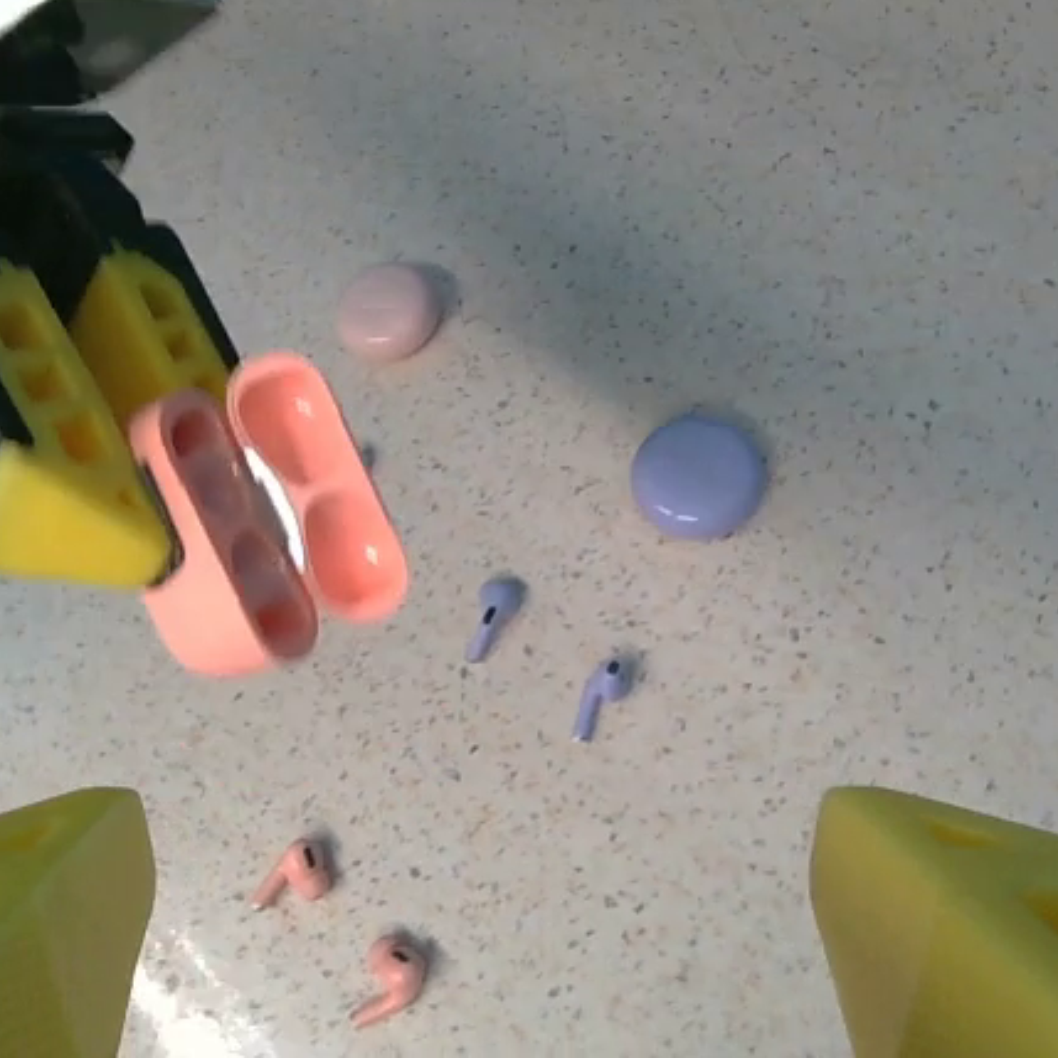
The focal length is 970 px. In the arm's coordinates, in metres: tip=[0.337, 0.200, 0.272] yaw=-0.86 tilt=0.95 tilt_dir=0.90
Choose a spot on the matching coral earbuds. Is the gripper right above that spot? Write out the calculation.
Matching coral earbuds: at (294, 871)
Going straight down, the gripper lands at: (685, 924)
Gap right in the image ≈ -0.136 m
Gap up in the image ≈ 0.020 m
Image right, in the arm's axes = (cos(yaw), sin(yaw)) = (cos(-0.86), sin(-0.86)) = (0.652, -0.758)
Image up, in the arm's axes = (-sin(yaw), cos(yaw)) = (0.758, 0.652)
Move = gap right × image right + gap up × image up = -0.136 × (0.652, -0.758) + 0.020 × (0.758, 0.652) = (-0.074, 0.116) m
Goal = tip + move = (0.337, 0.200) + (-0.074, 0.116) = (0.263, 0.316) m
Distance to move = √((-0.074)² + 0.116²) = 0.138 m
Lined up (within 0.02 m)? 0.138 ≥ 0.02, so no
